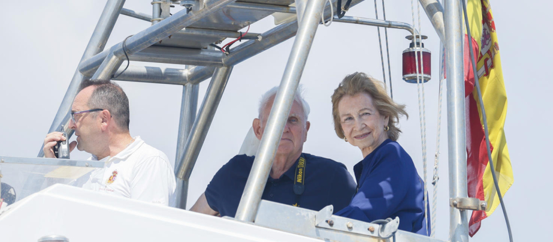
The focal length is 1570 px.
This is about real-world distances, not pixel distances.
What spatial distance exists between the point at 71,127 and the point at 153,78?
3.63m

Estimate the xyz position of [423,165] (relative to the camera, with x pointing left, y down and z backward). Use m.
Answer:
(-0.60, 0.18, -6.40)

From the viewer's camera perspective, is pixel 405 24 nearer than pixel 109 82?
No

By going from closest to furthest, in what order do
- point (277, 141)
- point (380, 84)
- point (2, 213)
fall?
point (2, 213) → point (277, 141) → point (380, 84)

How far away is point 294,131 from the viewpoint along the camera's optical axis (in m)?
8.88

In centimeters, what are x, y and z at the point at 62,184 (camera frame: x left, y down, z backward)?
(54, 16, -394)

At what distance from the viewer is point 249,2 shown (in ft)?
26.8

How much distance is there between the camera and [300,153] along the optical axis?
8.92 meters

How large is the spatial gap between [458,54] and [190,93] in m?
6.82

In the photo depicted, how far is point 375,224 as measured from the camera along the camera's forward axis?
4.64 meters

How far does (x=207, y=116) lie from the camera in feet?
35.6

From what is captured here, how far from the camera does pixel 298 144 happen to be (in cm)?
888

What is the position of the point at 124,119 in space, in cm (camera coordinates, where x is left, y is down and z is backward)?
(77, -1, -796)

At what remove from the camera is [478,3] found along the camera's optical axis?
5906 mm

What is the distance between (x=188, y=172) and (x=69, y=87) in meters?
1.39

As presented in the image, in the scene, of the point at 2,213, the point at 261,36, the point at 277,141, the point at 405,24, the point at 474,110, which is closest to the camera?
the point at 2,213

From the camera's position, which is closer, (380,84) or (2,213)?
(2,213)

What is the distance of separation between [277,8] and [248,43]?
1.65 meters

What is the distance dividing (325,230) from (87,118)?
350cm

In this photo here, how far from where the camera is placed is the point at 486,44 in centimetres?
616

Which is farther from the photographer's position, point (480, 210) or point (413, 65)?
point (413, 65)

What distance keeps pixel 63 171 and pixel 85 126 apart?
329 cm

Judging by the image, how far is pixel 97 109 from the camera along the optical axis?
25.7 feet
